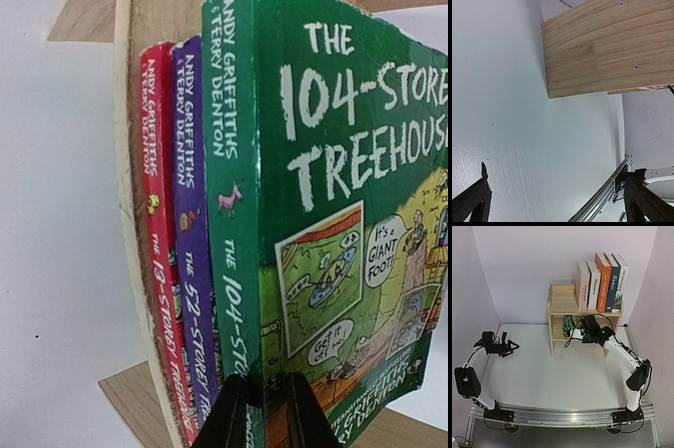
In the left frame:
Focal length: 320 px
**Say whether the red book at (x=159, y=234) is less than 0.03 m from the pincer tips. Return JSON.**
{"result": false}

